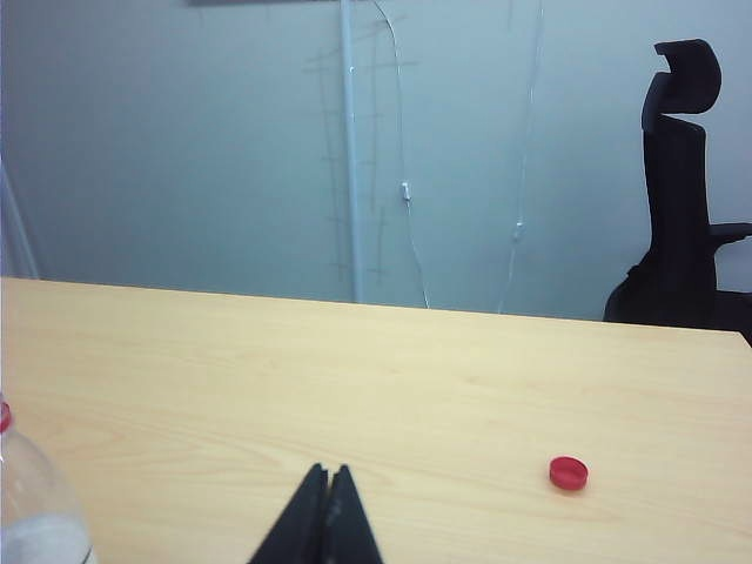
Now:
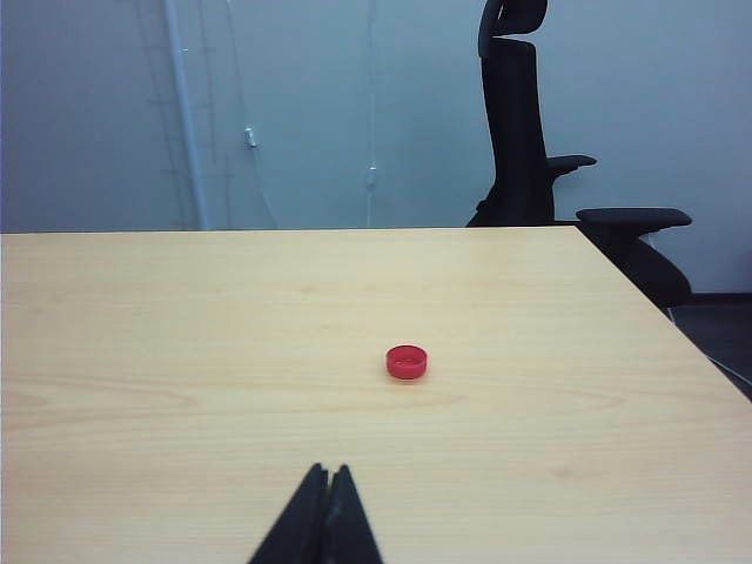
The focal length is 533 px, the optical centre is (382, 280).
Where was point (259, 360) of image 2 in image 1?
[436, 449]
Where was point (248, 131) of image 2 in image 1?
[405, 185]
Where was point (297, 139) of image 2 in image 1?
[449, 194]
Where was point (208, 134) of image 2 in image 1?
[369, 187]
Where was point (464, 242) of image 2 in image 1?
[624, 342]
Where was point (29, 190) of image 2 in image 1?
[218, 229]
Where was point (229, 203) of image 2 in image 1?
[381, 249]
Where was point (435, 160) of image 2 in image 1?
[585, 219]
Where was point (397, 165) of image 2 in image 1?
[545, 222]
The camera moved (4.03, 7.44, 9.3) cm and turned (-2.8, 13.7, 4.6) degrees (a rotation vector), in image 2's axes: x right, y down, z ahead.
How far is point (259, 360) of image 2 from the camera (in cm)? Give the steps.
In image 1: (436, 449)
Lens distortion: small
Without the rotation = (436, 449) rotated by (2.8, -13.7, -4.6) degrees = (320, 421)
Disparity in x = 320 − 259 = 61 px
Pixels from centre = 320 − 382 = -62 px
Depth = (focal length × move right − pixels from centre × move ahead) ÷ disparity = (533 × 4.03 − (-62) × 9.3) ÷ 61 = (2147.99 − (-576.6)) ÷ 61 = 2724.59 ÷ 61 = 44.7 cm
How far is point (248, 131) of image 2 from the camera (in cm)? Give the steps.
In image 1: (405, 185)
Lens distortion: small
Without the rotation = (405, 185) rotated by (2.8, -13.7, -4.6) degrees = (267, 159)
Disparity in y = 159 − 131 = 28 px
Pixels from centre = 159 − 280 = -121 px
Depth = (focal length × move down − pixels from centre × move ahead) ÷ disparity = (533 × 7.44 − (-121) × 9.3) ÷ 28 = (3965.52 − (-1125.3)) ÷ 28 = 5090.82 ÷ 28 = 181.8 cm
